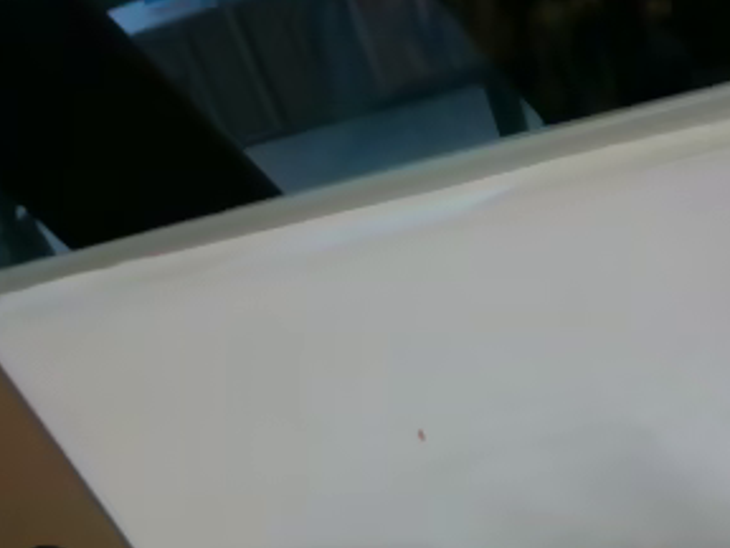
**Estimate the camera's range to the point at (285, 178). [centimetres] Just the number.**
64.4

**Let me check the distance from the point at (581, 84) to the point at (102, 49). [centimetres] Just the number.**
34.8

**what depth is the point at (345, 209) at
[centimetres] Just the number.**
60.0

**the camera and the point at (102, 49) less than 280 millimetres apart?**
No

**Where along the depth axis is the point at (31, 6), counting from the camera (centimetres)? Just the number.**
63.2

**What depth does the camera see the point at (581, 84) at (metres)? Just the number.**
0.547

